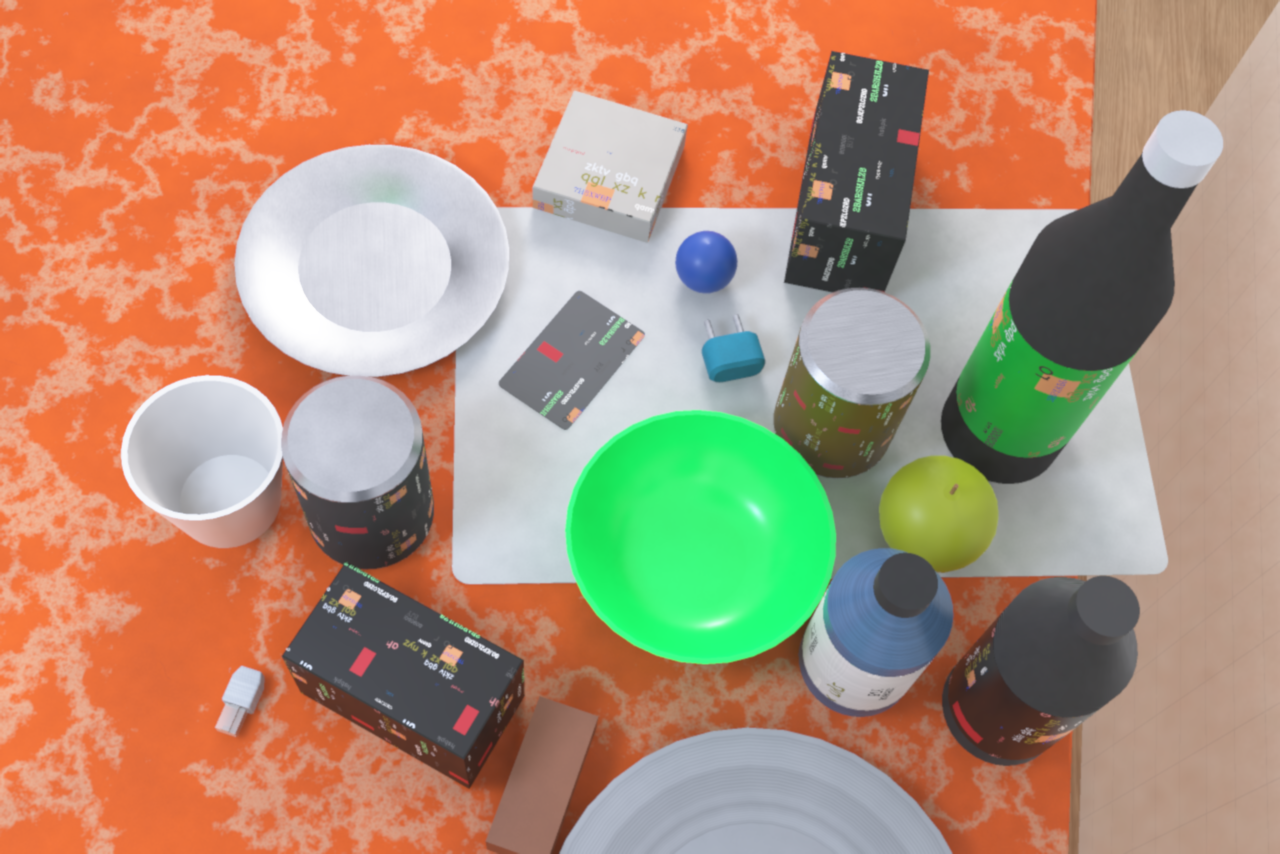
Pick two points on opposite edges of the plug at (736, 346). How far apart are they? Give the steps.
True size ≈ 3.6 cm
Edge pixels: (702, 353), (759, 342)
Apparent size = sqrt((759 - 702)^2 + (353 - 342)^2) = 58 px
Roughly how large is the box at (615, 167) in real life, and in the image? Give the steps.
True size ≈ 8.2 cm
Edge pixels: (550, 147), (669, 184)
Apparent size = sqrt((669 - 550)^2 + (184 - 147)^2) = 125 px
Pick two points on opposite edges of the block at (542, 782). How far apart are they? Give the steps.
True size ≈ 3.5 cm
Edge pixels: (511, 772), (573, 793)
Apparent size = sqrt((573 - 511)^2 + (793 - 772)^2) = 65 px
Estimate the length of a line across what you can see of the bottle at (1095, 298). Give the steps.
True size ≈ 7.4 cm
Edge pixels: (1029, 249), (1147, 337)
Apparent size = sqrt((1147 - 1029)^2 + (337 - 249)^2) = 147 px
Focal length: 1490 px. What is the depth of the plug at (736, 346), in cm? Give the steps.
Distance = focal length * true size / apparent size = 1490 * 3.6 / 58 = 92.5 cm
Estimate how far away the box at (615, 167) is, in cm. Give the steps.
Distance = focal length * true size / apparent size = 1490 * 8.2 / 125 = 97.7 cm
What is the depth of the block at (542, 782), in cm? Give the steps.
Distance = focal length * true size / apparent size = 1490 * 3.5 / 65 = 80.2 cm
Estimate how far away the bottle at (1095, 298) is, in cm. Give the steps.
Distance = focal length * true size / apparent size = 1490 * 7.4 / 147 = 75.0 cm
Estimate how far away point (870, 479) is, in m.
0.915
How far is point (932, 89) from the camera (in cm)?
104.8
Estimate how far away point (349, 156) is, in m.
0.975
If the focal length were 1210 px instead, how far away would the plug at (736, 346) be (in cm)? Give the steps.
Distance = focal length * true size / apparent size = 1210 * 3.6 / 58 = 75.1 cm
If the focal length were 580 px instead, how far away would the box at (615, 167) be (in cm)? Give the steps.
Distance = focal length * true size / apparent size = 580 * 8.2 / 125 = 38.0 cm
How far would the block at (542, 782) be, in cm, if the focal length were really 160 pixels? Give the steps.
Distance = focal length * true size / apparent size = 160 * 3.5 / 65 = 8.6 cm
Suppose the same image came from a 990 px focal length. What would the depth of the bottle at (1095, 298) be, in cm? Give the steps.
Distance = focal length * true size / apparent size = 990 * 7.4 / 147 = 49.8 cm
